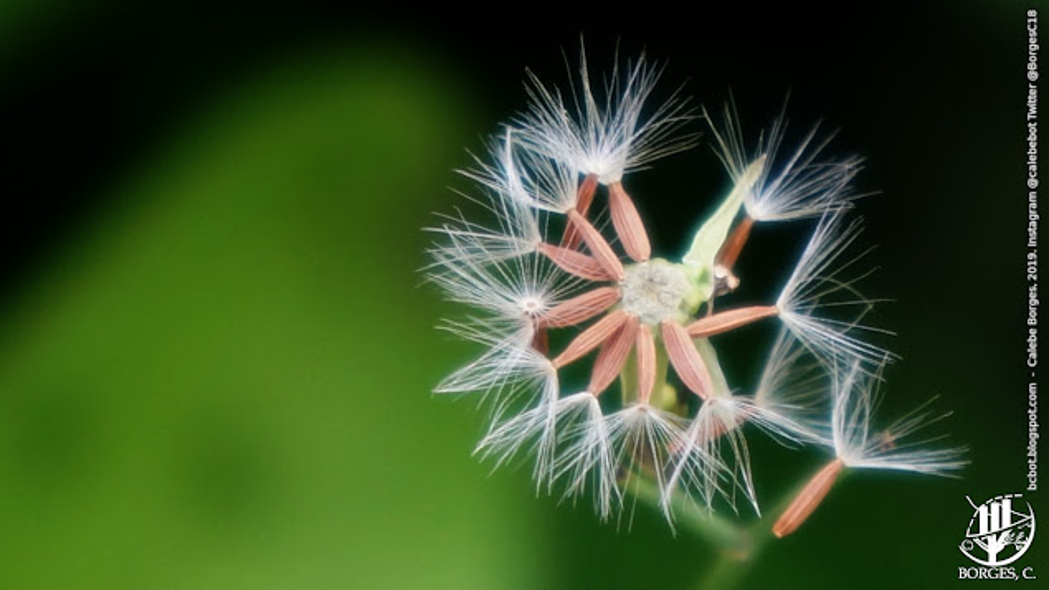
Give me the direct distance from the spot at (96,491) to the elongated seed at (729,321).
It comes to 0.019 m.
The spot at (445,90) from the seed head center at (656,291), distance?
It comes to 0.010 m.
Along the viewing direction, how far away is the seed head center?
The depth is 0.040 m.
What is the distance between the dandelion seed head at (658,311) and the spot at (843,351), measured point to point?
That's roughly 0.005 m.
